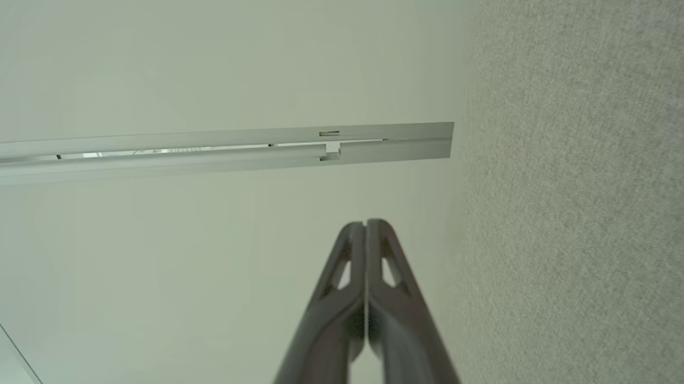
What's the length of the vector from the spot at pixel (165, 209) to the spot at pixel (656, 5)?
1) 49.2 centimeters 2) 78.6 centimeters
2)
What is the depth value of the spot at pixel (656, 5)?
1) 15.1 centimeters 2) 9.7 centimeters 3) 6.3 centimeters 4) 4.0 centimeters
1)
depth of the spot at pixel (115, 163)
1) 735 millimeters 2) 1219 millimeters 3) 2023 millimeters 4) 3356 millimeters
1)
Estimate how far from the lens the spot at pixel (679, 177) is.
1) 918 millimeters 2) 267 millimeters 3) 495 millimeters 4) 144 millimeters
4)
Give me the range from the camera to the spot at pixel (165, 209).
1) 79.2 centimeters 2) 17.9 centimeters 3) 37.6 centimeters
1)
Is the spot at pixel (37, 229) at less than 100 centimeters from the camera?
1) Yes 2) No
1)
